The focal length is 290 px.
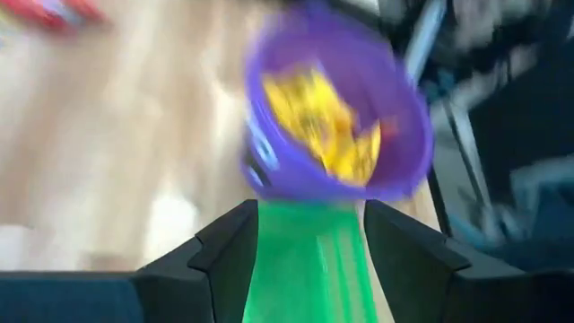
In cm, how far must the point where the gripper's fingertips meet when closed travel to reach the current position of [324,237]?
19.9

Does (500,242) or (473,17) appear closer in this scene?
(473,17)

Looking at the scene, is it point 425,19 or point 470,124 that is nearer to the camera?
point 425,19

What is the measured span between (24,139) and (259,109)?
210mm

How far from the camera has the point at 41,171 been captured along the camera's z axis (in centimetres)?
23.7

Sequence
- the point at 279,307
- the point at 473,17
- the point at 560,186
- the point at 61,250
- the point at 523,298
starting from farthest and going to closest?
1. the point at 560,186
2. the point at 473,17
3. the point at 279,307
4. the point at 61,250
5. the point at 523,298

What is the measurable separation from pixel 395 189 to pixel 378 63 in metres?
0.14

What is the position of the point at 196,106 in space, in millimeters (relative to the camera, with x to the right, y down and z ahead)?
(-103, -65, 326)

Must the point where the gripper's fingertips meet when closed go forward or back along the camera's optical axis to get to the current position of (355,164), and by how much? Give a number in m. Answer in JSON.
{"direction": "forward", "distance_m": 0.129}

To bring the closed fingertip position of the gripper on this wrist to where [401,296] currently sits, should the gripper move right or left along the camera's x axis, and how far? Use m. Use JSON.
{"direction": "right", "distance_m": 0.021}

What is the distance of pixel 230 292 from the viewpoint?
2.79 inches

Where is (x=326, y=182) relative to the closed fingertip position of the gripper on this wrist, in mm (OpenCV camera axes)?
(14, -7, 79)

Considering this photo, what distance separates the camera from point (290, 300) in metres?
0.28

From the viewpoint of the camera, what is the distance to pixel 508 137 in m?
1.58

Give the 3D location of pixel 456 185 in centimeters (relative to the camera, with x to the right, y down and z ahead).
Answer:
(103.6, 13.0, 178.8)

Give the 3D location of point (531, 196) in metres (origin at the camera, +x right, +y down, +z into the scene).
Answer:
(1.076, 0.145, 1.274)

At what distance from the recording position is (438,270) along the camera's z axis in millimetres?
63

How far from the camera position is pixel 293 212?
0.835 ft

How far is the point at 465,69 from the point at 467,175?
1503 mm

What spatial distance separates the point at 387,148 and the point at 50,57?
0.34 metres

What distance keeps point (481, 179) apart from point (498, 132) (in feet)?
0.99

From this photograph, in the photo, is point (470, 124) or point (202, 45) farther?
point (470, 124)

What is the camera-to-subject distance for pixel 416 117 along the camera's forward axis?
0.847ft

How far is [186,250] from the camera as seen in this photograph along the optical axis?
6.6 cm

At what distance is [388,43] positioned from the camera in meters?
0.55

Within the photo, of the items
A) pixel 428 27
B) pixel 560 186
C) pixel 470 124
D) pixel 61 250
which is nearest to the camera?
pixel 61 250

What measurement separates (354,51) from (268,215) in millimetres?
174
